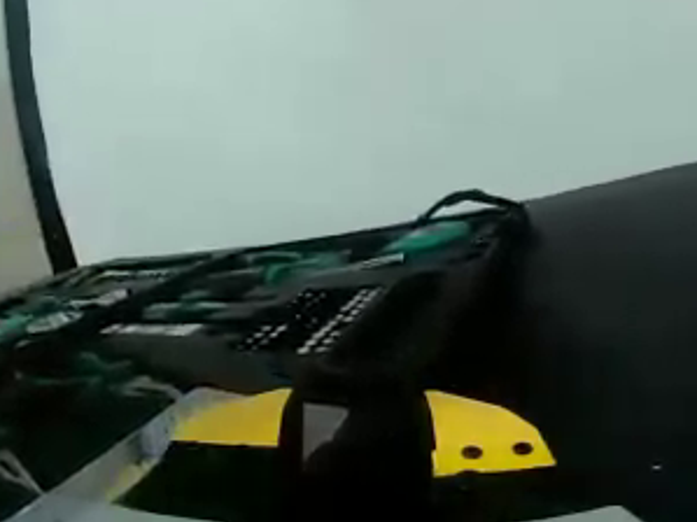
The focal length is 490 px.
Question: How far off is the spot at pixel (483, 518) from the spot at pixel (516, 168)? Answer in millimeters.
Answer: 508 millimeters

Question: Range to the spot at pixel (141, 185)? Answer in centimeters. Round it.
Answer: 84 centimeters

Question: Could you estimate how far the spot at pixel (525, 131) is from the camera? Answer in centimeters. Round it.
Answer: 51 centimeters

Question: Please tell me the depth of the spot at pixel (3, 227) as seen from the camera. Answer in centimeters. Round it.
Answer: 92 centimeters

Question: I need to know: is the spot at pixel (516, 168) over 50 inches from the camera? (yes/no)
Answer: no

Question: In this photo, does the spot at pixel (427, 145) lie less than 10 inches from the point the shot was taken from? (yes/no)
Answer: no

